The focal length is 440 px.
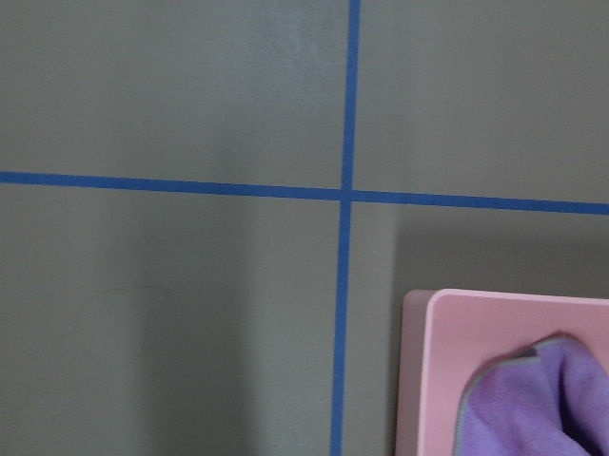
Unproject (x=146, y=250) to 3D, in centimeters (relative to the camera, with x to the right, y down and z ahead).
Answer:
(-13.9, 2.1, 38.5)

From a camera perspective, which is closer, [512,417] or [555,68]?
[512,417]

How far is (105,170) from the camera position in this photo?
38.7 centimetres

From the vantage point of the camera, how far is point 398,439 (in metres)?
0.365

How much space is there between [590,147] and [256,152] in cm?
30.1

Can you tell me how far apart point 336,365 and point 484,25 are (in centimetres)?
33.4

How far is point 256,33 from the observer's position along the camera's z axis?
396mm

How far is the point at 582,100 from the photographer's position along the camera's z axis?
15.69 inches

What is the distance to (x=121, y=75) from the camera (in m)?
0.391

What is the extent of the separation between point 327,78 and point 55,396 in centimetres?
36.5

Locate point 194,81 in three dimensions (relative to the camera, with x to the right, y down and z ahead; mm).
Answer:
(-99, -130, 392)

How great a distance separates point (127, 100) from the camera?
1.281ft

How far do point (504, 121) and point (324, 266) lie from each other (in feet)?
0.683

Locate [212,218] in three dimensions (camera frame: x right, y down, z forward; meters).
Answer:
(-0.082, -0.008, 0.387)

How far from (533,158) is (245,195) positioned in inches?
10.21

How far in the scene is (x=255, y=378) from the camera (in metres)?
0.381

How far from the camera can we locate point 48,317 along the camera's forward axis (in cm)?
38.0

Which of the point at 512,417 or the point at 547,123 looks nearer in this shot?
the point at 512,417

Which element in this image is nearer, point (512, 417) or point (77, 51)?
point (512, 417)

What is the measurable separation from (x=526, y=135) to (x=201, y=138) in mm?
291

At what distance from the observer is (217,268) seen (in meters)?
0.385
